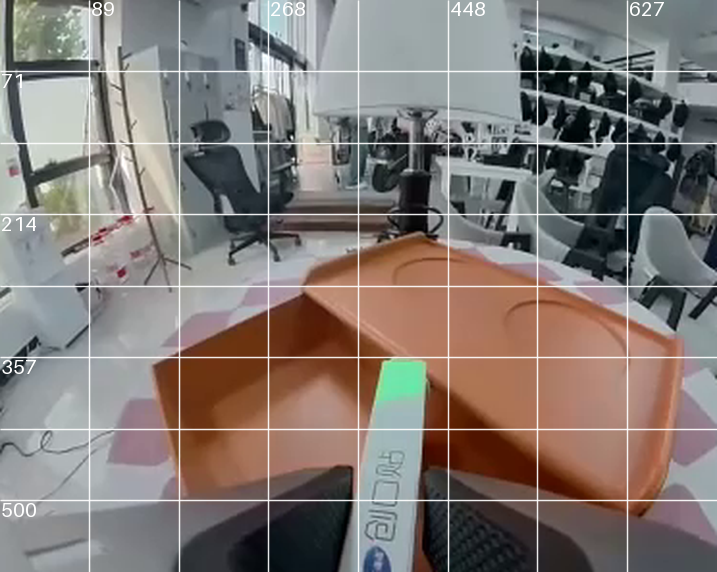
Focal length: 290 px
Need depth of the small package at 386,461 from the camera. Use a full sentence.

Judging by eye, the small package at 386,461 is 9.3cm from the camera.

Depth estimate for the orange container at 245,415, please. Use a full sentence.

Along the camera's viewing axis, the orange container at 245,415 is 19.3cm out.

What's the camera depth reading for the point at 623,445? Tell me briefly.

The depth of the point at 623,445 is 8.2cm.

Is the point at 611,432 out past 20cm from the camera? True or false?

False.

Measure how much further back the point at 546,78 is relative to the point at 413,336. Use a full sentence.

Compared with the point at 413,336, the point at 546,78 is farther from the lens by 194.8cm.

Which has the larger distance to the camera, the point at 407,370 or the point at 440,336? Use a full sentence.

Of the point at 407,370 and the point at 440,336, the one farther from the camera is the point at 440,336.

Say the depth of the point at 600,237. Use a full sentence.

The point at 600,237 has a depth from the camera of 106.1cm.

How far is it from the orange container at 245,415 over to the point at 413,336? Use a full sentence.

Measured point to point, the orange container at 245,415 and the point at 413,336 are 13.5cm apart.

